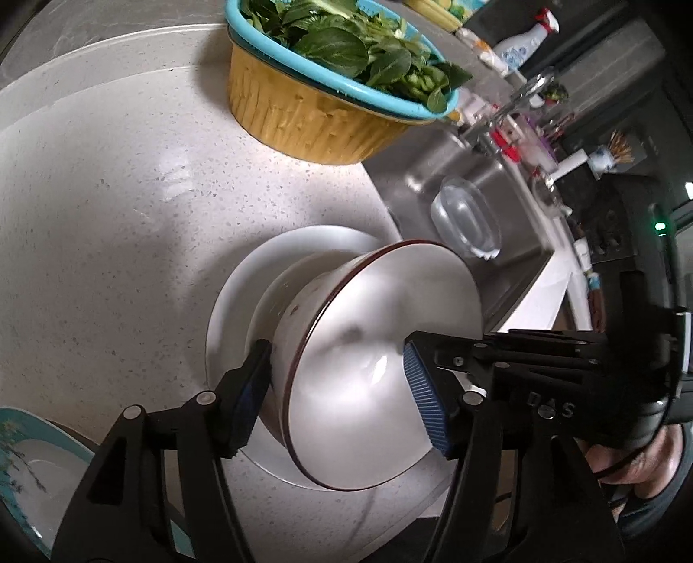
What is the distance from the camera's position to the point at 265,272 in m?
0.149

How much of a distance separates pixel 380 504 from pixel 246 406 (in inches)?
8.09

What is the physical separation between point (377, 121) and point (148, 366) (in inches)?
10.51

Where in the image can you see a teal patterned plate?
[30,468]

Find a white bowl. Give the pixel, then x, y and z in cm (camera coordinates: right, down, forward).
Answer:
(381, 381), at (2.6, 6.5, 16.0)

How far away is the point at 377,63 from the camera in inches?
6.50

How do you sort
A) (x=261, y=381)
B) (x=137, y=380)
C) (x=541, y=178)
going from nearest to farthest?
(x=261, y=381), (x=137, y=380), (x=541, y=178)

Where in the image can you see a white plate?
[234,312]

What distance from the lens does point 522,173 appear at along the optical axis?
71.7cm

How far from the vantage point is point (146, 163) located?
7.16 inches

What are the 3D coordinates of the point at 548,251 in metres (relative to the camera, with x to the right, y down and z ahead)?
(0.650, -0.086, 0.644)

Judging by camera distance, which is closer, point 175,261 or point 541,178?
point 175,261

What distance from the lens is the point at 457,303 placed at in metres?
0.142

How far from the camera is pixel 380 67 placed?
0.553 feet

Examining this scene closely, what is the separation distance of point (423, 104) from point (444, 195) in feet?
1.724

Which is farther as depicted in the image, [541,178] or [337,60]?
[541,178]

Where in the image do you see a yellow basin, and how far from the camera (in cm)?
(303, 117), 20.3 cm

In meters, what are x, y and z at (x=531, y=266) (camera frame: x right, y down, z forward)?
(0.537, -0.038, 0.614)

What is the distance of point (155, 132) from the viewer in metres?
0.193

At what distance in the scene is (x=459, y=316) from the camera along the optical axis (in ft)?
0.467

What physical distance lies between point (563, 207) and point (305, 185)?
89.5 centimetres
